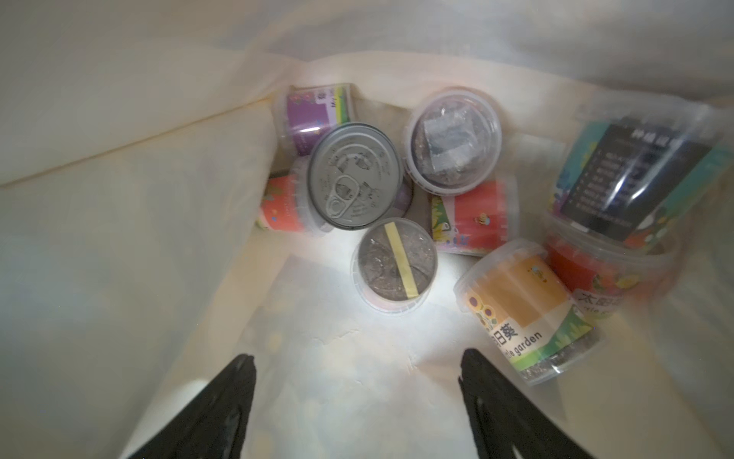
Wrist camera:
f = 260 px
Seen from the camera, in which direction would pushing the orange jar at (x=524, y=306) sideways first bring it nearer to the strip jar at (x=393, y=263): left or right? -> left
If the camera image were flipped horizontally, on which side of the dark-labelled jar at (x=636, y=170) would the purple jar at (x=313, y=119) appear, right or left? -> right
From the camera's view, which way should the purple jar at (x=313, y=119) not be slid if it is meant to get closer to the orange jar at (x=524, y=306) sideways: left or right? -> left
On a slide of this picture viewed from its reverse side, which way from the strip jar at (x=393, y=263) is the dark-labelled jar at (x=636, y=170), right or left? -> left
If the photo is revealed on screen with a downward wipe, which of the dark-labelled jar at (x=636, y=170) or the orange jar at (x=524, y=306) shows up first? -> the dark-labelled jar
